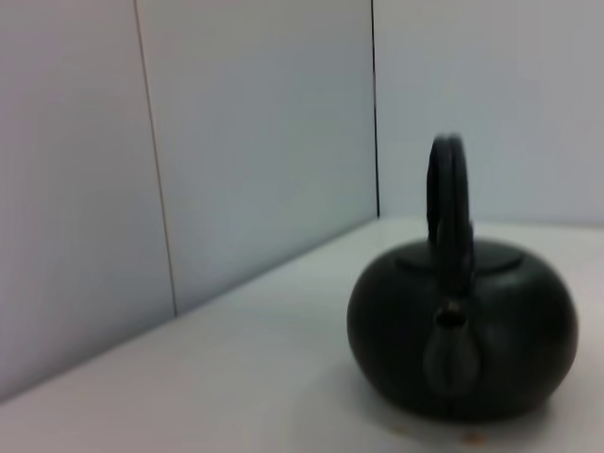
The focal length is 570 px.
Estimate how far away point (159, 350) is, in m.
0.469
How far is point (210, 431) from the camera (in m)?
0.348
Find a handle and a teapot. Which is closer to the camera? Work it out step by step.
Handle: pixel (449, 226), depth ~ 30.6 cm
Teapot: pixel (462, 321), depth ~ 25.9 cm
Depths: 25.9 < 30.6
Answer: teapot
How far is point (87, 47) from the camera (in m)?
0.441
